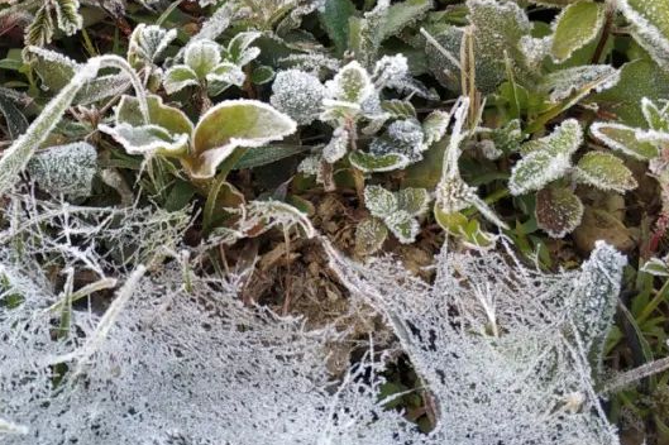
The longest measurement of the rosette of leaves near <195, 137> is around 5.8 cm.
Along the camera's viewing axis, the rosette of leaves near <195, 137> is 39.8 cm out.
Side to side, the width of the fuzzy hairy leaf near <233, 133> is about 1.4 cm.
